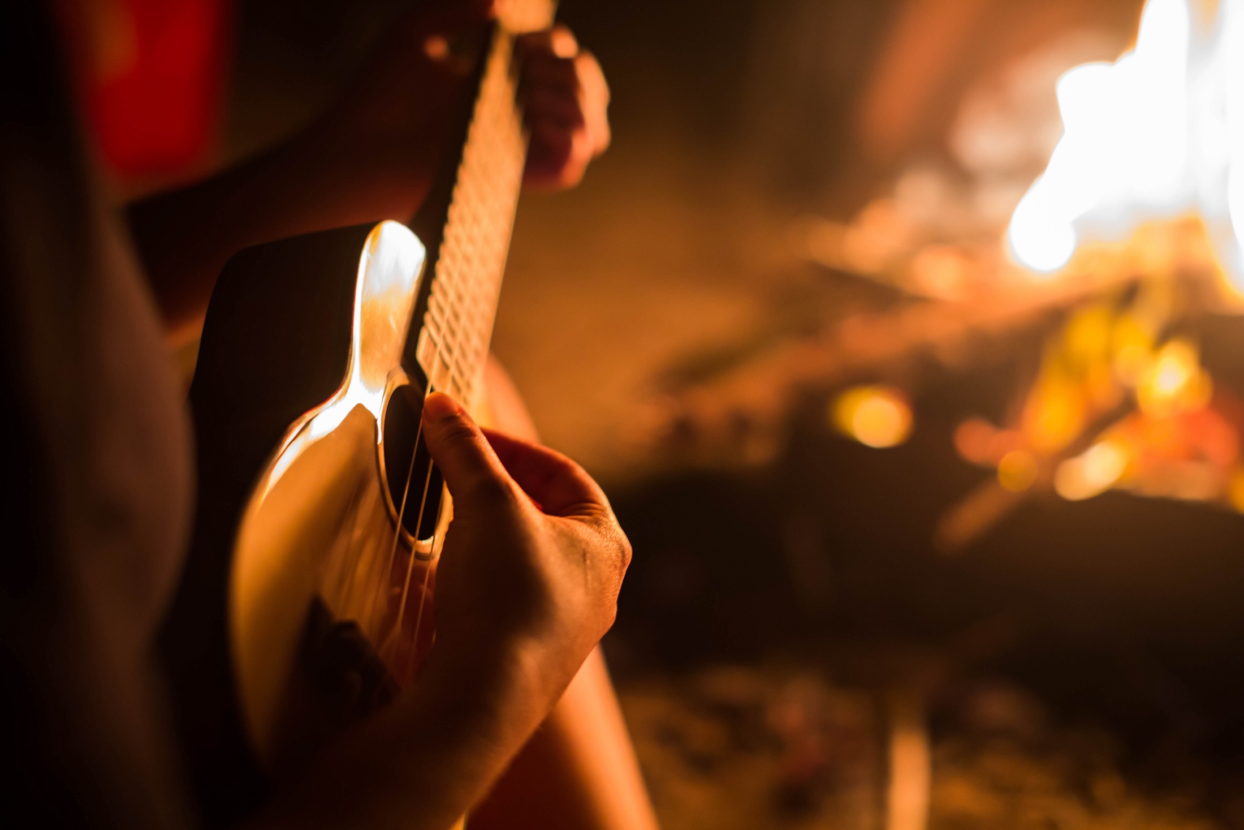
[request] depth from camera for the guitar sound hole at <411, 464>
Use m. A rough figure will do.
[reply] It's 0.33 metres away.
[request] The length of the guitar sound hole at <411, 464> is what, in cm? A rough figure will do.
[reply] It comes to about 6 centimetres.
